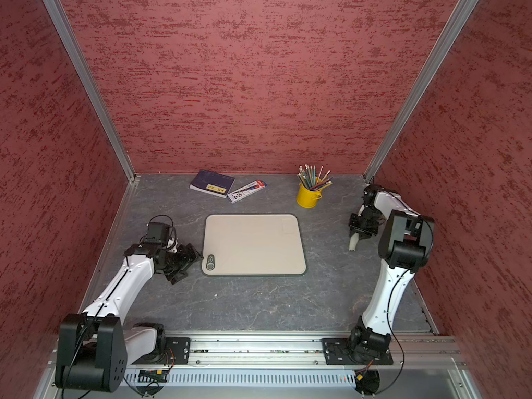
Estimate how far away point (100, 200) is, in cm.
101.0
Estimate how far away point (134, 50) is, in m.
0.827
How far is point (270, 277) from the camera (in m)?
0.913
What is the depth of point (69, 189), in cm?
82.0
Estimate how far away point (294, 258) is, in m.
0.941
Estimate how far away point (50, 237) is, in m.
0.733
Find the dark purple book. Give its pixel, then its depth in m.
(209, 183), 1.182 m
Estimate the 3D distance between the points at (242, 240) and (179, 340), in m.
0.406
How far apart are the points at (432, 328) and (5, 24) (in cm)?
151.9
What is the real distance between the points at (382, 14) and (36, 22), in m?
0.998
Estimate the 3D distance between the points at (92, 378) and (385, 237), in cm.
67.7
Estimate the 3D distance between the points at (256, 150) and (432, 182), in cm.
68.2
